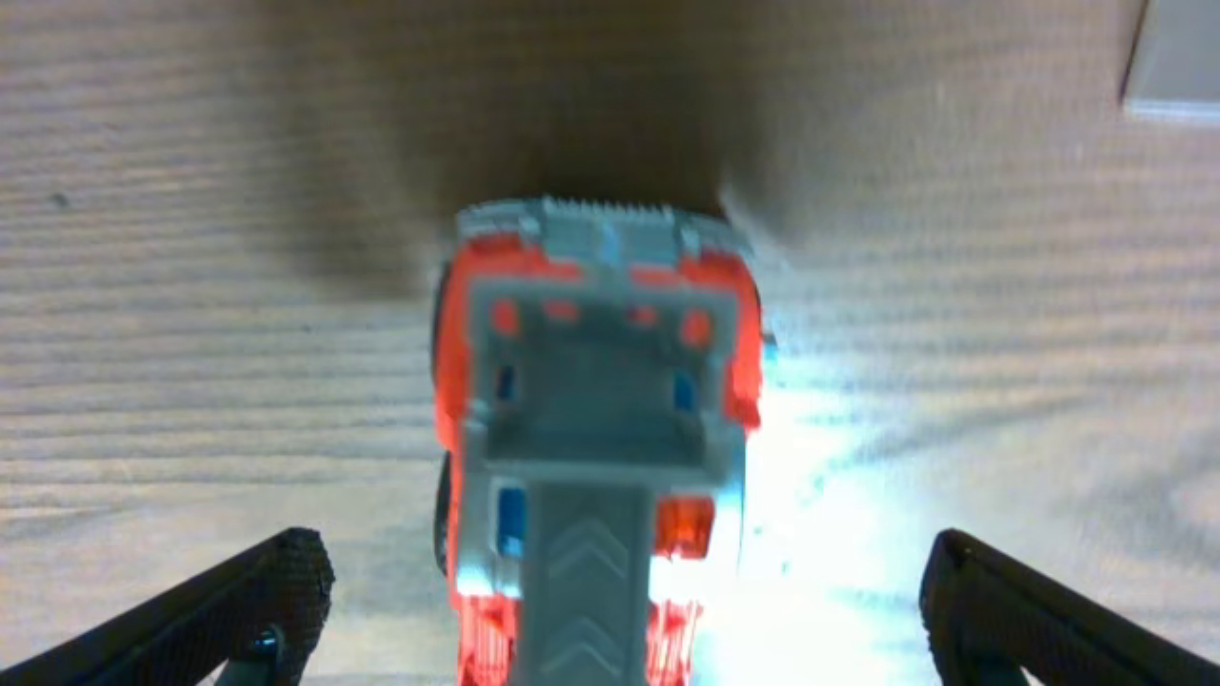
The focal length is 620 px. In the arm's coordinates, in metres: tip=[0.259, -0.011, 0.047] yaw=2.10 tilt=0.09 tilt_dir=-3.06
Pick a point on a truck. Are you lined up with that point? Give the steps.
Truck: at (597, 420)
Going straight down, the gripper lands at: (608, 564)
Offset right in the picture ≈ -0.001 m
Offset up in the picture ≈ 0.022 m
Picture right, in the arm's axes = (cos(yaw), sin(yaw)) = (cos(2.10), sin(2.10)) = (-0.505, 0.863)
Picture up, in the arm's axes = (-sin(yaw), cos(yaw)) = (-0.863, -0.505)
Move = offset right × picture right + offset up × picture up = -0.001 × (-0.505, 0.863) + 0.022 × (-0.863, -0.505) = (-0.018, -0.012) m
Target = tip + move = (0.259, -0.011) + (-0.018, -0.012) = (0.241, -0.023) m
Distance to move = √((-0.018)² + (-0.012)²) = 0.022 m
Lined up (within 0.02 m)? 0.022 ≥ 0.02, so no
